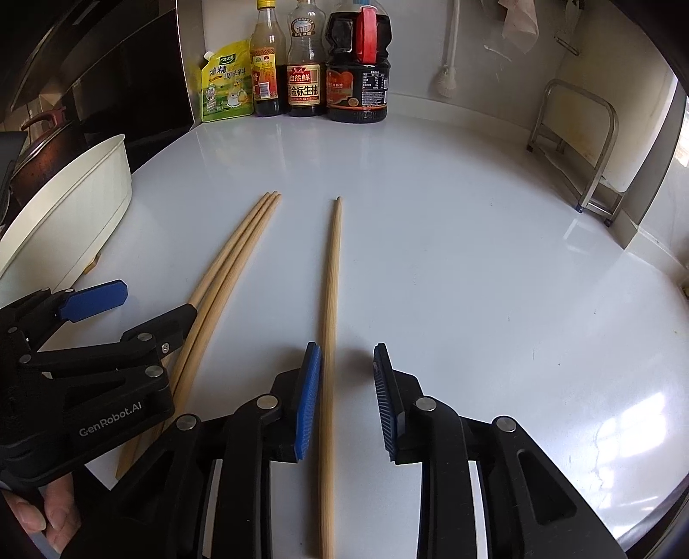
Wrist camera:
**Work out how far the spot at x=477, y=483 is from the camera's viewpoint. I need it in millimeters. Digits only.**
88

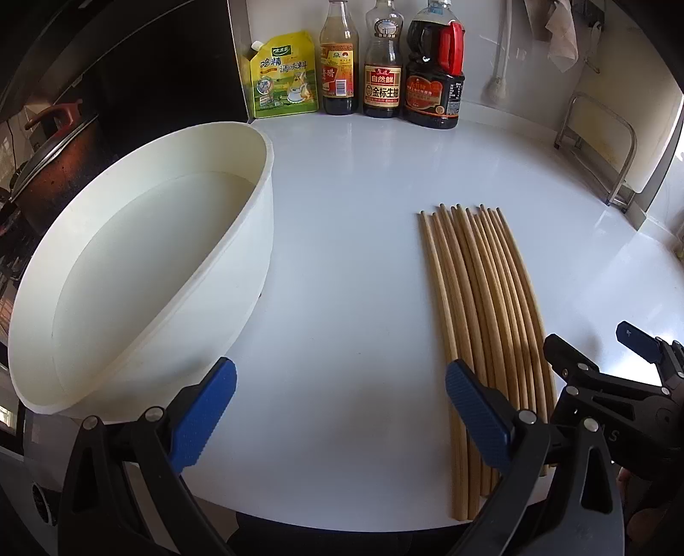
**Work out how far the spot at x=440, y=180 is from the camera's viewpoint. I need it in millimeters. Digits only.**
259

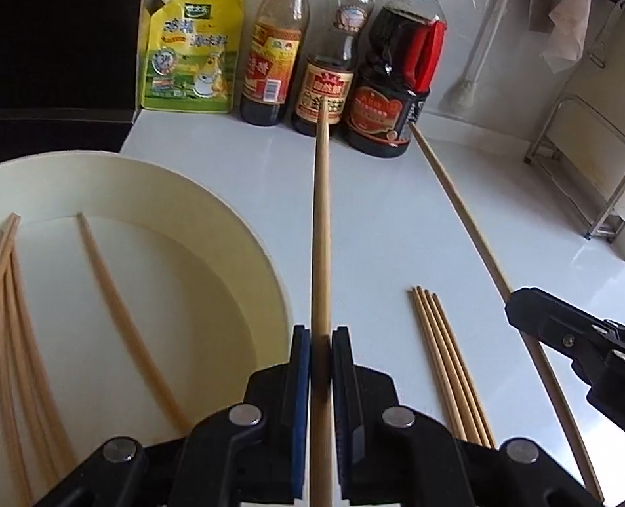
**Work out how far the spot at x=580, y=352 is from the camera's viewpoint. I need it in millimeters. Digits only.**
128

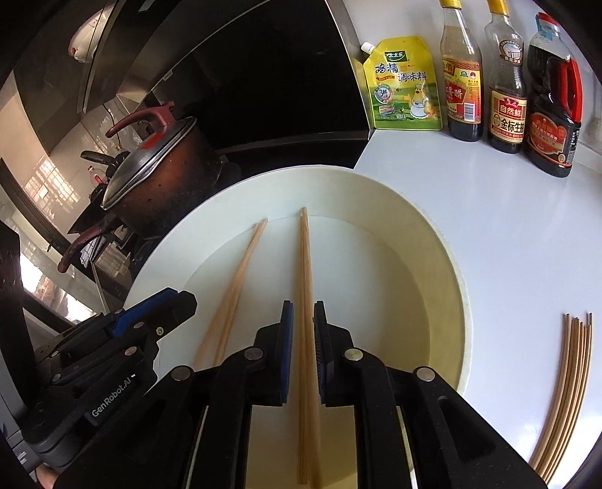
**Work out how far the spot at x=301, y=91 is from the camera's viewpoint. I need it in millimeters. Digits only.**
329

